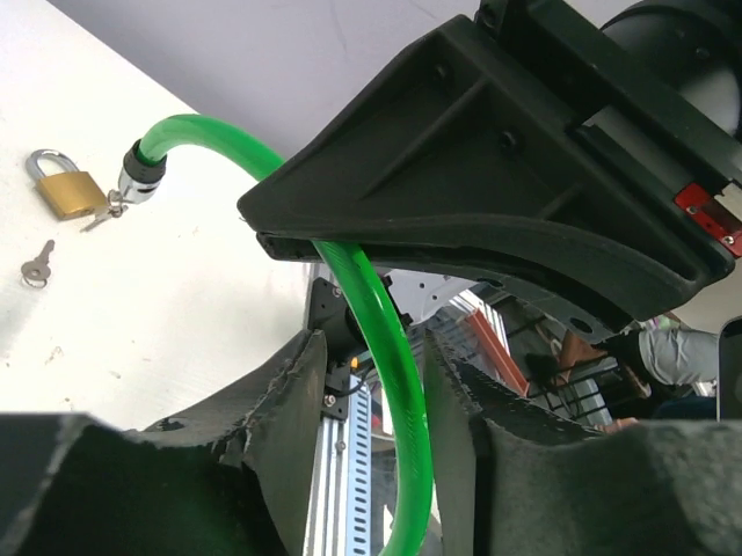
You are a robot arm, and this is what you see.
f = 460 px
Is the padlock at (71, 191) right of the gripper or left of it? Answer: left
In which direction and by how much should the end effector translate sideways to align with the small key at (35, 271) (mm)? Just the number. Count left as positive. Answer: 285
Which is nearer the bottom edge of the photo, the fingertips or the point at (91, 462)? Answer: the point at (91, 462)
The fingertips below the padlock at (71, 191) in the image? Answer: yes
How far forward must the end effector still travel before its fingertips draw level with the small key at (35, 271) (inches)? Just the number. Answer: 6
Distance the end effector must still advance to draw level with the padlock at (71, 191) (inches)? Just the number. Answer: 10
